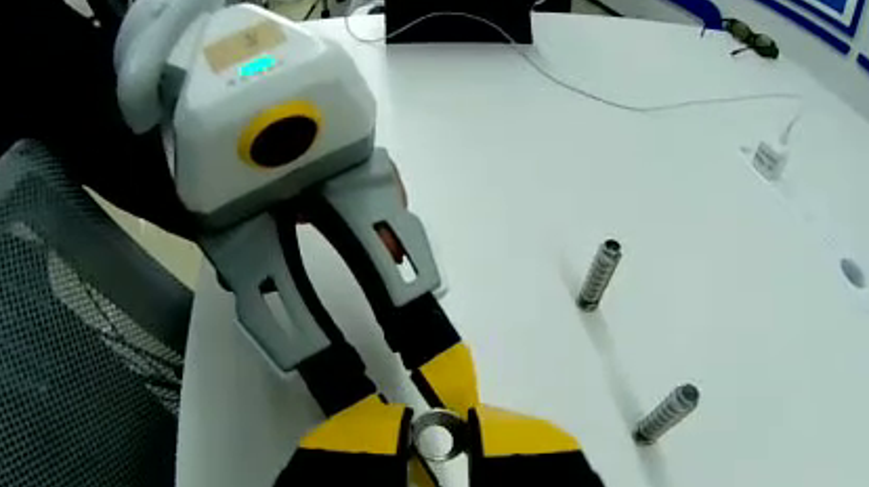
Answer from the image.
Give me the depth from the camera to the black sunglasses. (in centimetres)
76.1
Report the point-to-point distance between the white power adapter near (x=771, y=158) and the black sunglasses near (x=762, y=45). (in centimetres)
59.0
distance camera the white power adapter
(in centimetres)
39.9
